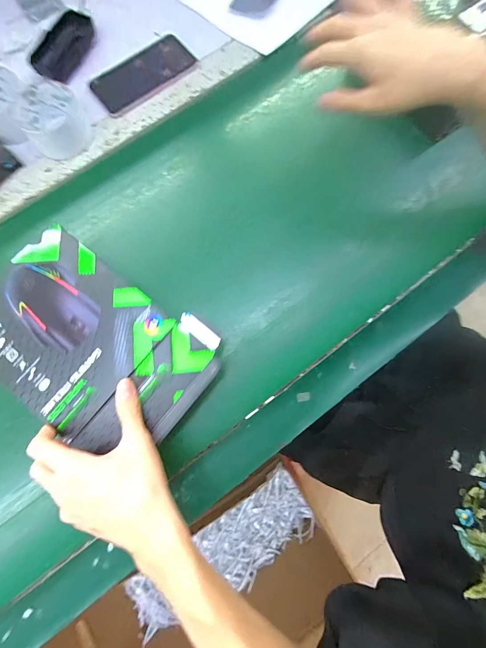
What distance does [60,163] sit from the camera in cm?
38.4

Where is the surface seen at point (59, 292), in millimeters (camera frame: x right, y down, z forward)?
(-195, -33, 291)

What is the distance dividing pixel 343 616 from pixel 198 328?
1.009ft

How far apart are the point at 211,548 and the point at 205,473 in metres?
0.729

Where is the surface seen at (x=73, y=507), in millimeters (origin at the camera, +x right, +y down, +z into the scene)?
(-142, 153, 229)

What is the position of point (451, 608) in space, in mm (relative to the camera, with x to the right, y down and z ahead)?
(157, 215, 211)

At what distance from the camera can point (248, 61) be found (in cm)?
41.6

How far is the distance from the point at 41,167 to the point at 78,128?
0.247ft

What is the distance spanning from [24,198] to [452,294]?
1.877 ft

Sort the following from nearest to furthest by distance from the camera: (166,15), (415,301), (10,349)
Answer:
(10,349)
(415,301)
(166,15)

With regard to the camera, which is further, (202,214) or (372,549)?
(372,549)

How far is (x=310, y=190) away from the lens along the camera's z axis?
15.22 inches

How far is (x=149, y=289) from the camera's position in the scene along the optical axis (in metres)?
0.361

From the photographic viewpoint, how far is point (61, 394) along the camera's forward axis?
10.75 inches

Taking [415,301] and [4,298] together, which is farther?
[415,301]

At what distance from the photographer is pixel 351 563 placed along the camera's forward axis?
3.170ft

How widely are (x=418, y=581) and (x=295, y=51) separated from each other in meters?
0.593

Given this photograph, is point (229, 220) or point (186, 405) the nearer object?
point (186, 405)

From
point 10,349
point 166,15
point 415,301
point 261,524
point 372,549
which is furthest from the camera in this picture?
point 372,549

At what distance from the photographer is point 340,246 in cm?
39.3

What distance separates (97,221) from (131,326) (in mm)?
178

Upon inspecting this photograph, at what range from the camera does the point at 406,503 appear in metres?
0.328

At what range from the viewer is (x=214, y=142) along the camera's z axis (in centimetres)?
38.9
